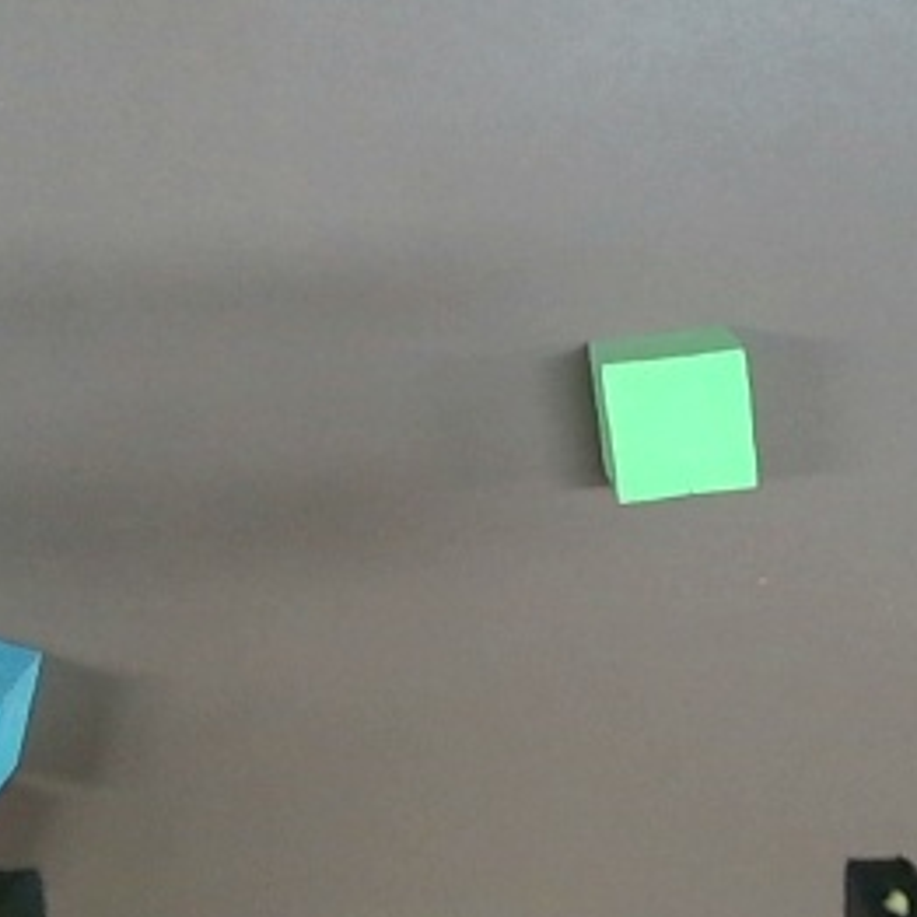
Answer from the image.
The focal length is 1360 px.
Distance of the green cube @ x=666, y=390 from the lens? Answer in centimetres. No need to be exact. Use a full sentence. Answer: The green cube @ x=666, y=390 sits 55 cm from the camera.
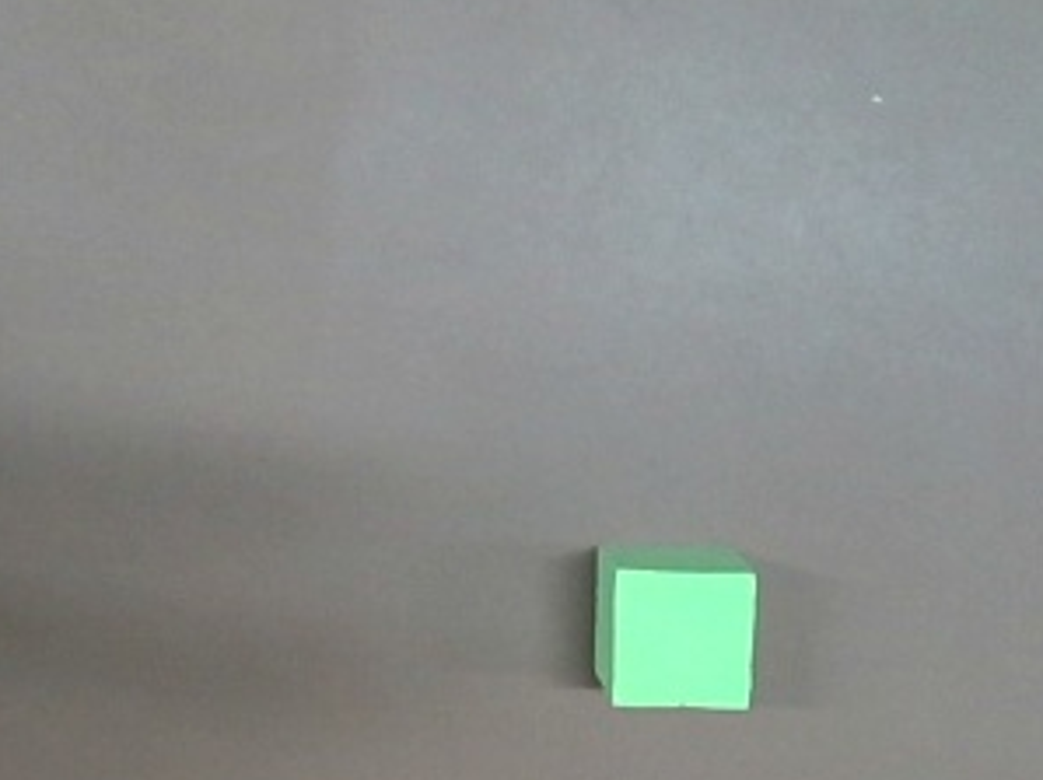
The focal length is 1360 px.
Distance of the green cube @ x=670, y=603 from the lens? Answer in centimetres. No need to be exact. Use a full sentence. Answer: The green cube @ x=670, y=603 sits 57 cm from the camera.
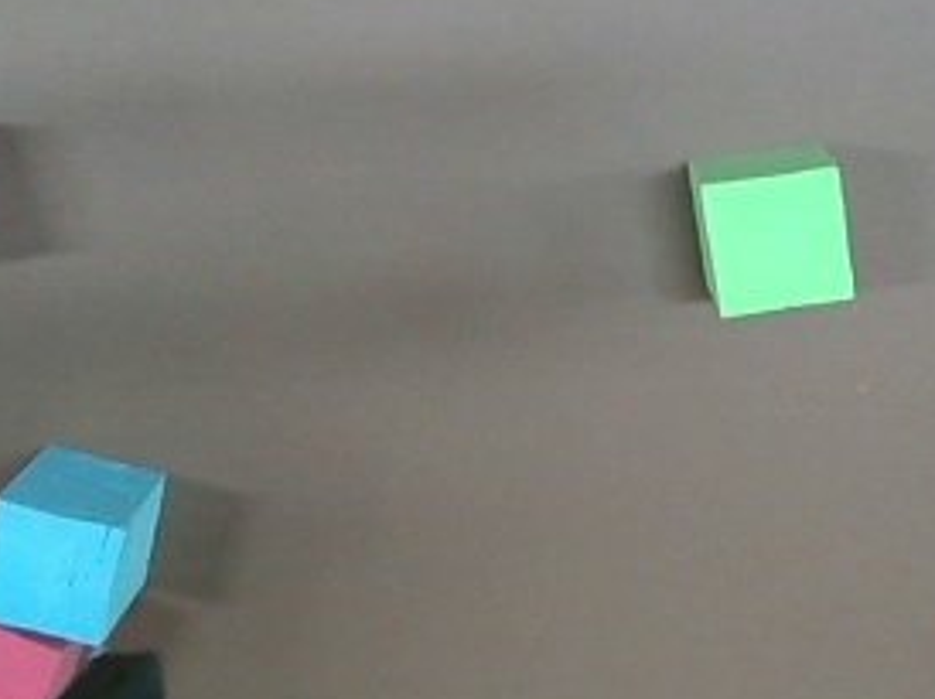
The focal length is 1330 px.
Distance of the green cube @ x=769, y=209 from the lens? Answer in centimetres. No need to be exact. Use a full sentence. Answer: The green cube @ x=769, y=209 sits 56 cm from the camera.
